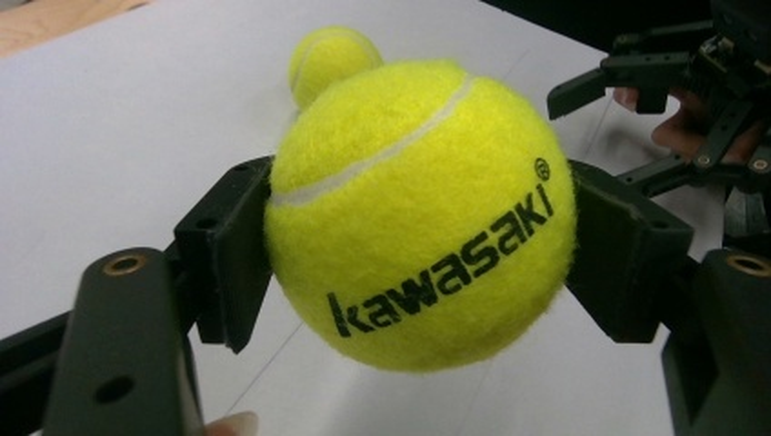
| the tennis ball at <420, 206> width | 5.5 cm |
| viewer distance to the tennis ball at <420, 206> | 5.5 cm |
